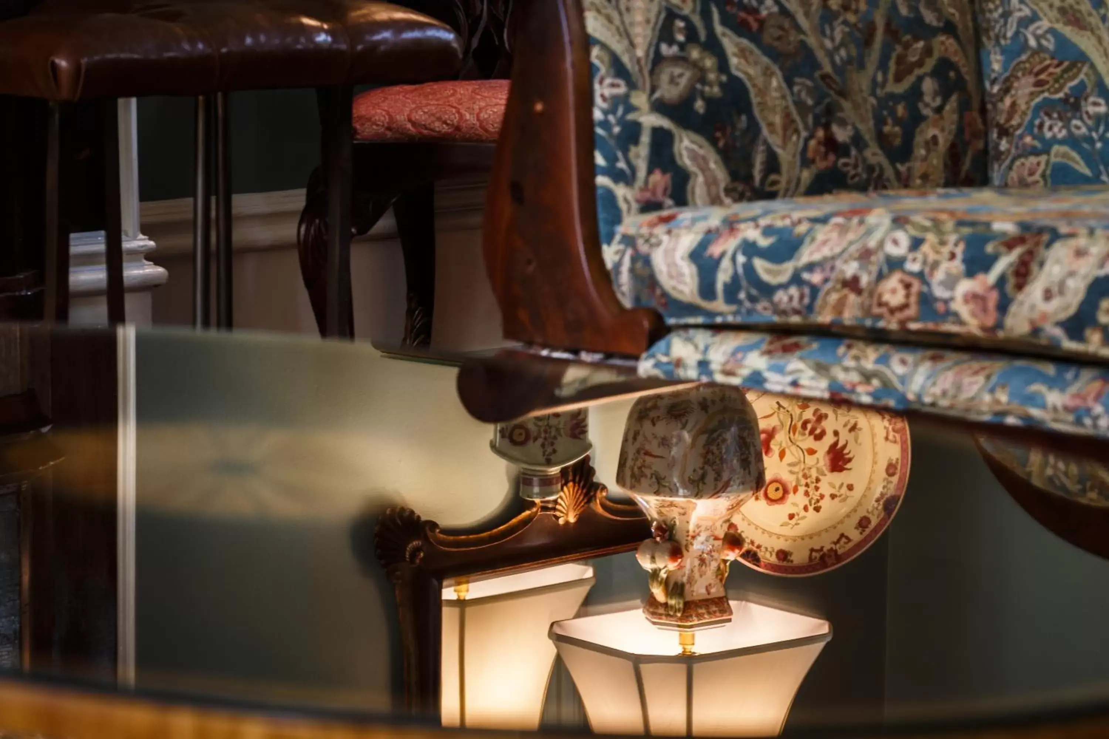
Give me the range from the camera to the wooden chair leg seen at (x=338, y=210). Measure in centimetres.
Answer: 383.4
